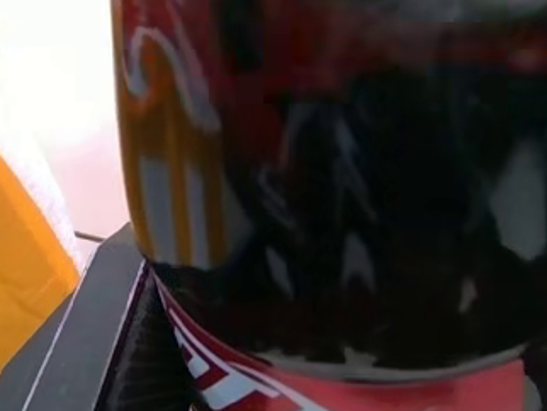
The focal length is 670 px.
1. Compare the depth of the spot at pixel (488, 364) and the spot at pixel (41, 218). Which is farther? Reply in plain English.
My answer is the spot at pixel (41, 218).
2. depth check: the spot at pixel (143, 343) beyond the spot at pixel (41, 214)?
no
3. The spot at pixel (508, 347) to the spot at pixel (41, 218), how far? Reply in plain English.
Roughly 99 mm in a straight line.
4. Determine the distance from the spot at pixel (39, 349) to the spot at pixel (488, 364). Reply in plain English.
About 41 mm.
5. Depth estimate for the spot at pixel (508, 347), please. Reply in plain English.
Looks like 55 mm.
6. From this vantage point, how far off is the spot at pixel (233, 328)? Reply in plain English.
It's about 58 mm away.
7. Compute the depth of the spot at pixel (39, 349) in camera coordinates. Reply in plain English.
Around 64 mm.
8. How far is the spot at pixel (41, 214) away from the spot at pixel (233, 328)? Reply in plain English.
~84 mm
